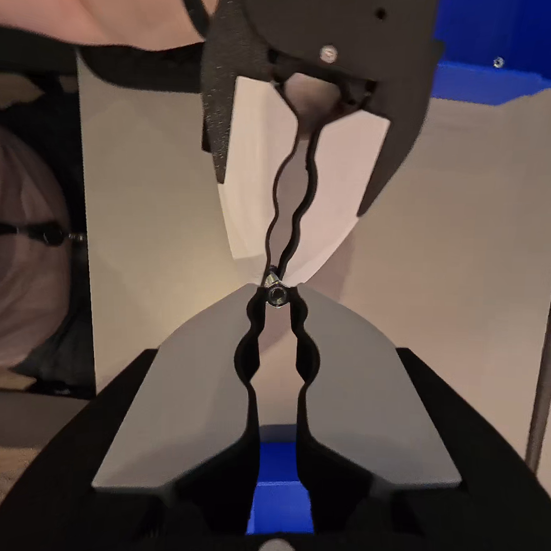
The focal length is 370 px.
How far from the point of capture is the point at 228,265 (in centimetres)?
44.6

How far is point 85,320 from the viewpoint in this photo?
0.574 meters

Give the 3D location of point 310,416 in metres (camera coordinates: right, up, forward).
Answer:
(0.008, -0.030, 0.074)

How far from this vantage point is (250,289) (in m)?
0.123

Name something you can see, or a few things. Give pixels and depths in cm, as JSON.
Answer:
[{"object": "nut", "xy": [276, 294], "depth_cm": 15.1}]

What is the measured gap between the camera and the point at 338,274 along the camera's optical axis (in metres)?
0.451

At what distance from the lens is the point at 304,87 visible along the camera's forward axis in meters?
0.170

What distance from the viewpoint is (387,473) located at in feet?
0.205

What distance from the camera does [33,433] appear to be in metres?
0.565

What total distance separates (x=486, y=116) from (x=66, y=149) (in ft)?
1.820

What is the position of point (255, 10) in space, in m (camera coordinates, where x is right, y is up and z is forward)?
(-0.007, 0.093, 0.140)

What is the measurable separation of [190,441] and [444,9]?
0.520 m

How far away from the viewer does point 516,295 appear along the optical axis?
45.9cm
